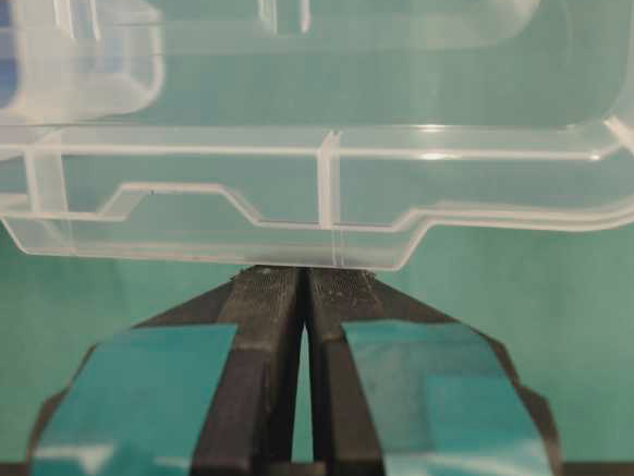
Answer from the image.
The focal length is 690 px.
Q: point x=556, y=316 further than 20cm from cam
A: Yep
Q: What's the distance to point x=13, y=277 from the camera position? Reply in plain English.
A: Roughly 36.3cm from the viewpoint.
Q: Can you tell how far point x=50, y=296 is from the camera? Reply in plain English.
A: It's 36.6cm away.
Q: Please estimate how far point x=426, y=268 lies from point x=72, y=327. Reply in plain English.
A: It's about 19.3cm.
Q: What distance separates point x=14, y=423 from point x=50, y=296? Reply in plain English.
A: I'd say 7.6cm.
Q: What's the distance to point x=72, y=327 from the camera position? Reply in plain English.
A: I'd estimate 37.0cm.
Q: Could you estimate how far point x=426, y=268 is from the camera? Reply in plain English.
A: That's 37.6cm.
